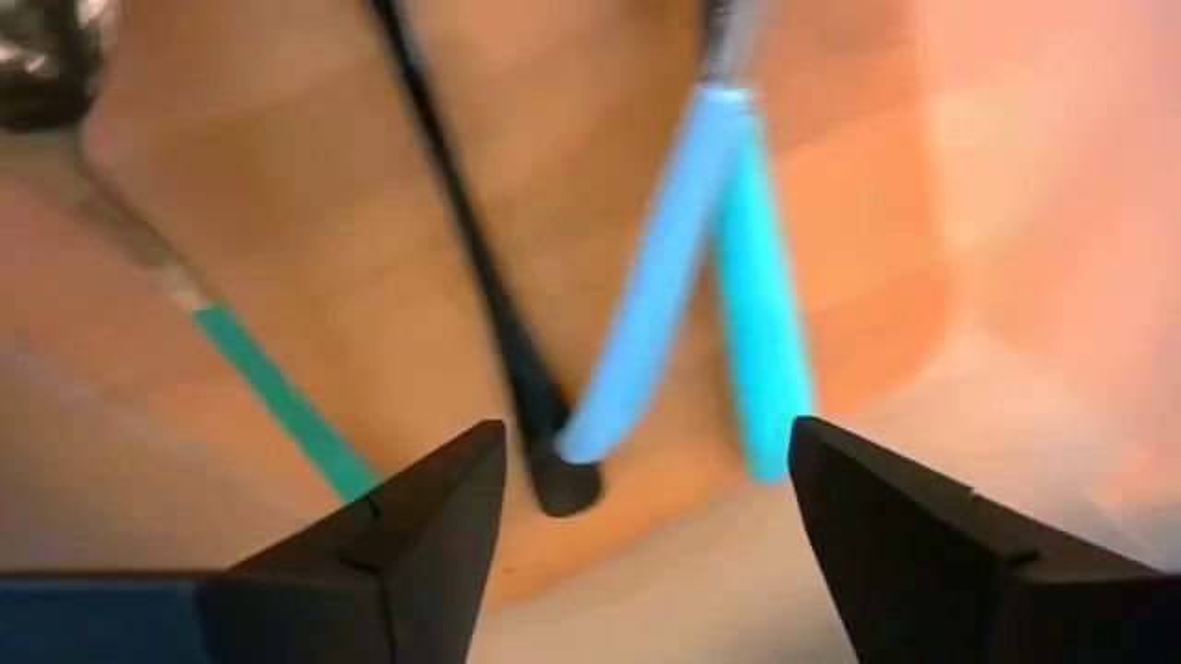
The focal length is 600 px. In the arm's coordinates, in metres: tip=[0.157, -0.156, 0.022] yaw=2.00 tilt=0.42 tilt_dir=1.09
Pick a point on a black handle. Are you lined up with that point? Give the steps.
Black handle: at (491, 277)
Spot straight below the gripper: (622, 379)
Offset right in the image ≈ -0.023 m
Offset up in the image ≈ 0.019 m
Image right, in the arm's axes = (cos(yaw), sin(yaw)) = (cos(2.00), sin(2.00)) = (-0.416, 0.909)
Image up, in the arm's axes = (-sin(yaw), cos(yaw)) = (-0.909, -0.416)
Move = offset right · image right + offset up · image up = -0.023 · (-0.416, 0.909) + 0.019 · (-0.909, -0.416) = (-0.008, -0.029) m
Goal = tip + move = (0.157, -0.156) + (-0.008, -0.029) = (0.149, -0.185) m
Distance to move = √((-0.008)² + (-0.029)²) = 0.030 m
Lined up (within 0.02 m)? 0.030 ≥ 0.02, so no
